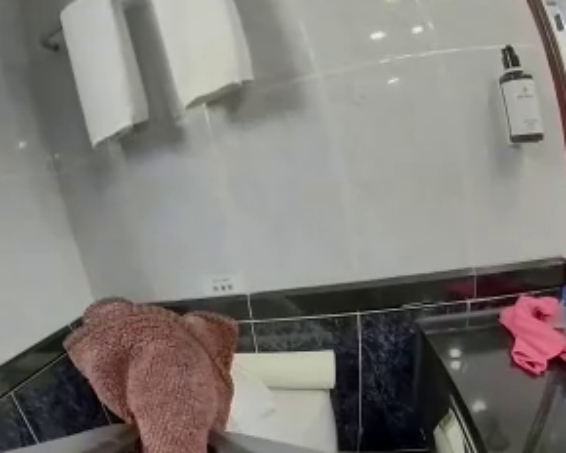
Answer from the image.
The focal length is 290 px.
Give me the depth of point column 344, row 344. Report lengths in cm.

about 63.3 cm

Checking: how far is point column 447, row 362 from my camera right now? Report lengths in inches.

about 18.1 in

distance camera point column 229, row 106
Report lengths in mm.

about 583 mm

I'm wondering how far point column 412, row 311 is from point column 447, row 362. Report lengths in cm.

about 15.4 cm

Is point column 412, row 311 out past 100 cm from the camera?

no

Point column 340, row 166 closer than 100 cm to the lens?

yes

